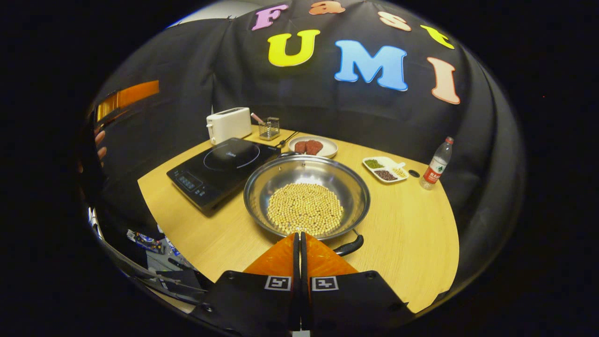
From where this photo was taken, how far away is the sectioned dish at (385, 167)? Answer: Approx. 515 millimetres.
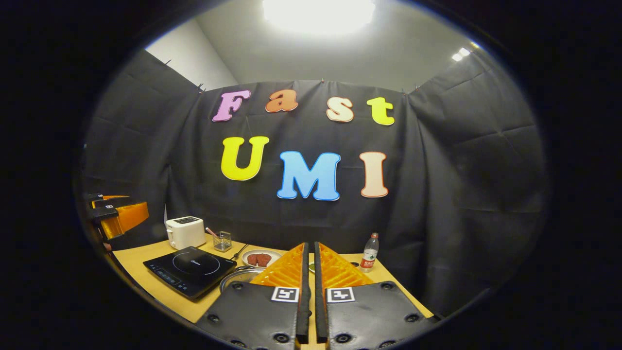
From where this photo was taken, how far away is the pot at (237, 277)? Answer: Approx. 378 millimetres.
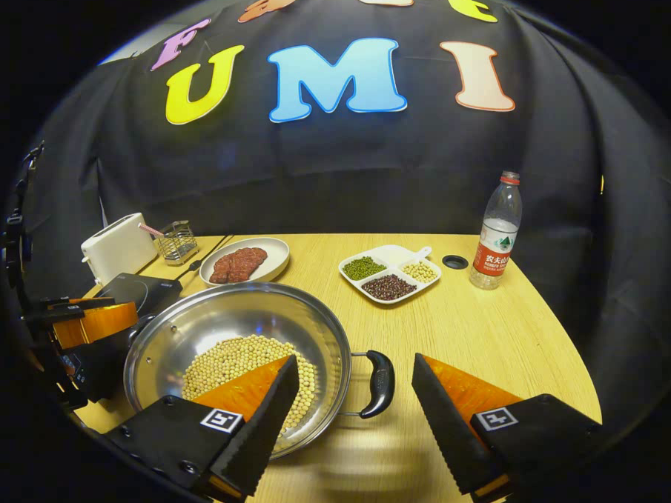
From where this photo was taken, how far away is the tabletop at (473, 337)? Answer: Approx. 273 millimetres.
